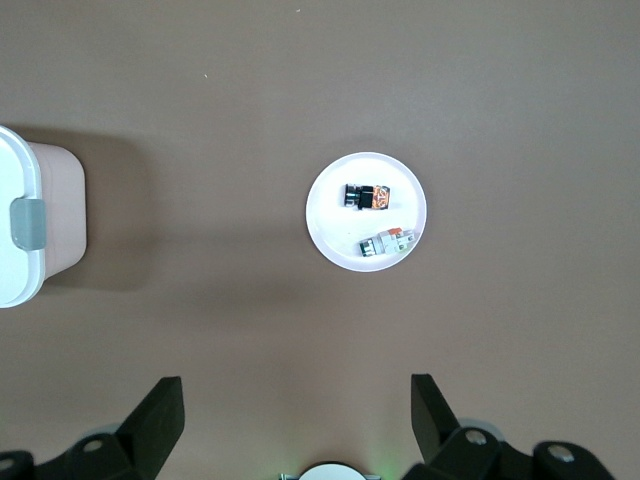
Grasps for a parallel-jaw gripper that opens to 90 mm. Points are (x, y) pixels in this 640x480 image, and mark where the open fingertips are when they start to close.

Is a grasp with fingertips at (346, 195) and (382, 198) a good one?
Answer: No

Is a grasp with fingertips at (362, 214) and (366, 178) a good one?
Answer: Yes

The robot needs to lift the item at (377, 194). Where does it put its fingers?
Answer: [[364, 214], [367, 178]]

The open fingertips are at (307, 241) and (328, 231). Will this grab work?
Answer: Yes

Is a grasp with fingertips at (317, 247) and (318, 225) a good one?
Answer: No

